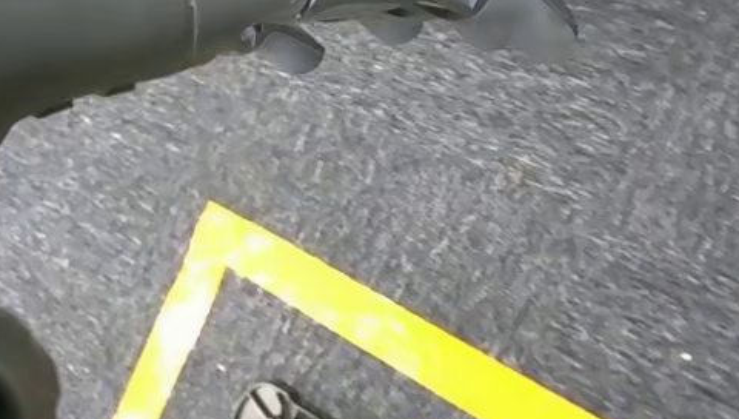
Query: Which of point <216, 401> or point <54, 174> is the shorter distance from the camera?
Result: point <216, 401>
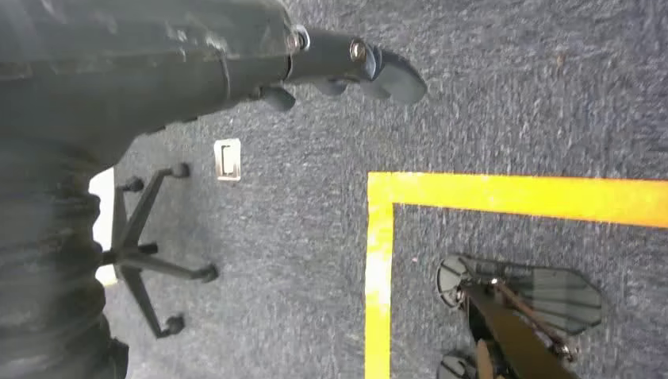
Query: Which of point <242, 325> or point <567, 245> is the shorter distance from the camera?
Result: point <567, 245>
